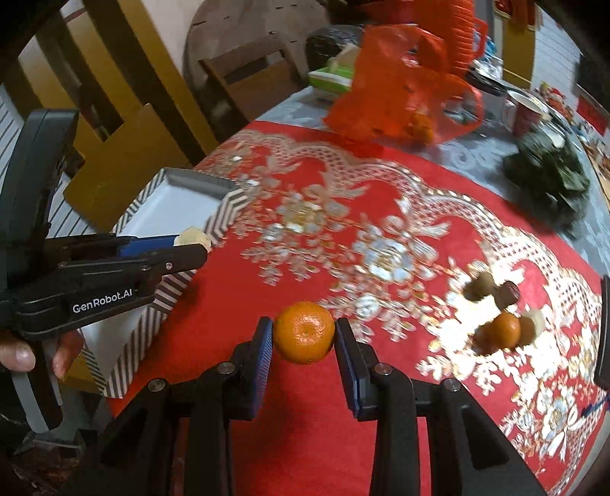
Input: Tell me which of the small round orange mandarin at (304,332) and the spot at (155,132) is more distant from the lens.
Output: the spot at (155,132)
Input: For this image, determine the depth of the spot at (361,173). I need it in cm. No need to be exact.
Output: approximately 28 cm
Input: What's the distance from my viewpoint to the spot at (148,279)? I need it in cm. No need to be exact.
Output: approximately 10 cm
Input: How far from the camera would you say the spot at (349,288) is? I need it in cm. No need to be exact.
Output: approximately 21 cm
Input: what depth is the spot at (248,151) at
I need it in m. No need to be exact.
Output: approximately 0.37 m
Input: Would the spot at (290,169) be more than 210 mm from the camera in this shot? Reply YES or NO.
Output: YES
